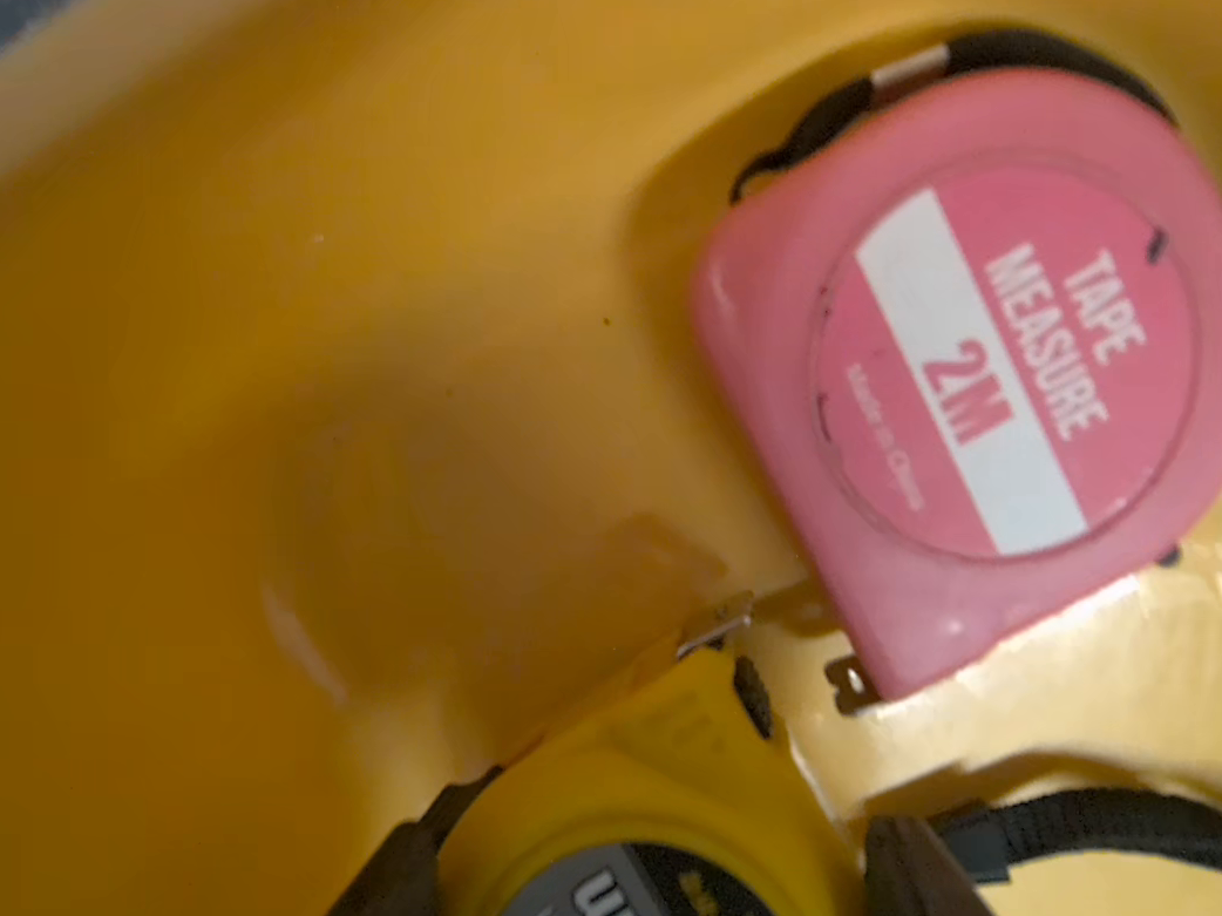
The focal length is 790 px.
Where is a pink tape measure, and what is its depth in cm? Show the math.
Pixel: (981, 334)
Edges: (869, 77), (1111, 580)
Size in the image = sqrt((1111 - 869)**2 + (580 - 77)**2) = 558 px
Physical size ~ 5.9 cm
Depth = focal length * physical size / size in the image = 790 * 5.9 / 558 = 8.4 cm
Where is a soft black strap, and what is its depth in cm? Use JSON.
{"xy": [1106, 818], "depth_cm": 11.6}
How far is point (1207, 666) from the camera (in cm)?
11.3
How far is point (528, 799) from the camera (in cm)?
8.1
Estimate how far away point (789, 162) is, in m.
0.10
